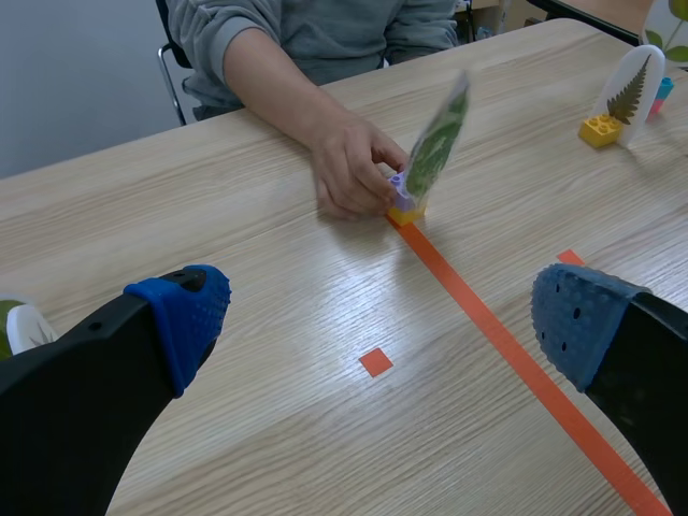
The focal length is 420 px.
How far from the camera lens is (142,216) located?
0.435 metres

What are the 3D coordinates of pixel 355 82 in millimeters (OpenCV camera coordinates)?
(11, -263, 596)

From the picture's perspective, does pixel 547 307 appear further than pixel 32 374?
Yes

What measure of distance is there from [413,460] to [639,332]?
24.4 centimetres

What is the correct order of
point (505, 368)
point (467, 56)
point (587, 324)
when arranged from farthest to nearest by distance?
point (467, 56)
point (505, 368)
point (587, 324)

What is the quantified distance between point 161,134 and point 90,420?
0.521 meters

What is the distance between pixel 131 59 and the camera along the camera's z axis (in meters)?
0.982

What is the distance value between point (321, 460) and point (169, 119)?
1.087 meters

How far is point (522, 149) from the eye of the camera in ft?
1.655

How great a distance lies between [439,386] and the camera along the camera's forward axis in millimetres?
325

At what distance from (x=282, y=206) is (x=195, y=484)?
10.53 inches

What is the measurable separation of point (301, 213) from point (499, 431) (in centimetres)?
27.2

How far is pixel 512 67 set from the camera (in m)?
0.625

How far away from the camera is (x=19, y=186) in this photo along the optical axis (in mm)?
464

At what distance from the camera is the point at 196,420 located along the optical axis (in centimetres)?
30.9

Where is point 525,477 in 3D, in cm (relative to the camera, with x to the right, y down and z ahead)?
(12.1, 14.4, 28.6)

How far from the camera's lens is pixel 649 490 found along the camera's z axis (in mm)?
281

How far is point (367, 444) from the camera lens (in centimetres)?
29.9

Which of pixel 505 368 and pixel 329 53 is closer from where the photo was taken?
pixel 505 368

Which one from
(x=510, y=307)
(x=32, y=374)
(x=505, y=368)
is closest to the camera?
(x=32, y=374)

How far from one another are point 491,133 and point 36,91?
96.6cm

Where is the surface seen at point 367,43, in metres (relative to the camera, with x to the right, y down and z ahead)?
(0.032, -0.366, 0.686)

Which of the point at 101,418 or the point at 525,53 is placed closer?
the point at 101,418
